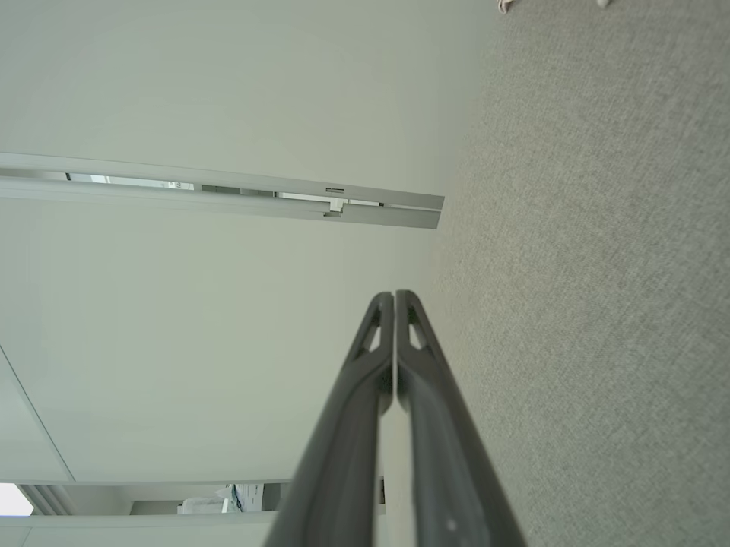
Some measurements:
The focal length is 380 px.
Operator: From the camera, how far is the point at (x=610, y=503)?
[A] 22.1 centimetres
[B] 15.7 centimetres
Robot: B
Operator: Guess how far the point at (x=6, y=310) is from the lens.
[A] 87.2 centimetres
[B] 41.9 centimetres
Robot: A
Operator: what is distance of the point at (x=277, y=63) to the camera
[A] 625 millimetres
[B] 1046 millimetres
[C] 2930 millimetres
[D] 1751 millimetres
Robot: A
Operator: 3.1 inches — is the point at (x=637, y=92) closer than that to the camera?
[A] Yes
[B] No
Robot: B
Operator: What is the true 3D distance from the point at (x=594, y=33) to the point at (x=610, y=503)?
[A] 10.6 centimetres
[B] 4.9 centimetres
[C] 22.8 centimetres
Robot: C
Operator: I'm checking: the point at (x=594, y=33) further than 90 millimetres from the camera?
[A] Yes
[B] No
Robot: A
